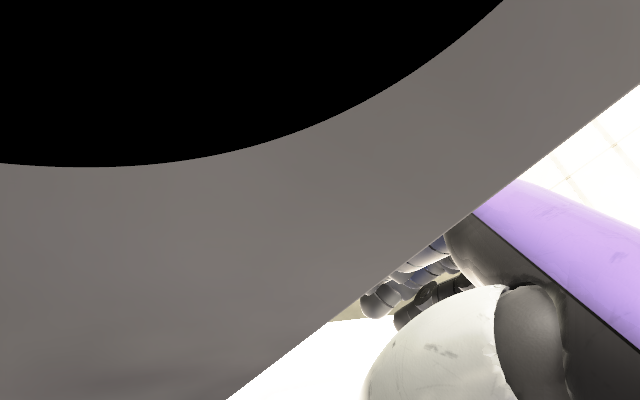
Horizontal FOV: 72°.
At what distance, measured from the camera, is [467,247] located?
168 millimetres

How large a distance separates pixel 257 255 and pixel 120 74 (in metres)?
0.11

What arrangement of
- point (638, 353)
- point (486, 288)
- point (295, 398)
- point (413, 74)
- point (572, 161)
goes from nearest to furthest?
1. point (413, 74)
2. point (638, 353)
3. point (486, 288)
4. point (295, 398)
5. point (572, 161)

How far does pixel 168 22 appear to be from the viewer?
0.11 metres

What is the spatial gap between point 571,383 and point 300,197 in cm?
10.5

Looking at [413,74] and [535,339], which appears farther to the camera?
[535,339]

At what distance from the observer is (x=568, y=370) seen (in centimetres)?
10.2

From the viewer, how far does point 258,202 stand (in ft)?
0.08

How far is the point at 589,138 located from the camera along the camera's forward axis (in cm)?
256.0

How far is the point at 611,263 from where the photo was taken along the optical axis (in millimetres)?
106

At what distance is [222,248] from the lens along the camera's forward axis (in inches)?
1.04

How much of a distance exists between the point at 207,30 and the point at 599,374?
10.7 centimetres

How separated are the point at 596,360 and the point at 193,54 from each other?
0.351ft

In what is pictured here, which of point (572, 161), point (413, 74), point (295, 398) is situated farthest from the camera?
point (572, 161)

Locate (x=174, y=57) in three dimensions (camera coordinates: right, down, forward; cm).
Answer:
(-3.3, -3.3, 10.1)

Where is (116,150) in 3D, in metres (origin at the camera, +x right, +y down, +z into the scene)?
(-0.064, -0.016, 0.139)

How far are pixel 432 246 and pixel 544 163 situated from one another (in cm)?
287.5

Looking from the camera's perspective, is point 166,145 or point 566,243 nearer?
point 166,145

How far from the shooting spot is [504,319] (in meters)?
0.12

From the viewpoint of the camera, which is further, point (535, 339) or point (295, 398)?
point (295, 398)

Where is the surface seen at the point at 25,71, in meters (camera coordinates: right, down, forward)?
(-0.073, -0.032, 0.109)

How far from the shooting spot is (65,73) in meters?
0.11

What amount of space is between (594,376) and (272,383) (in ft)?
1.33
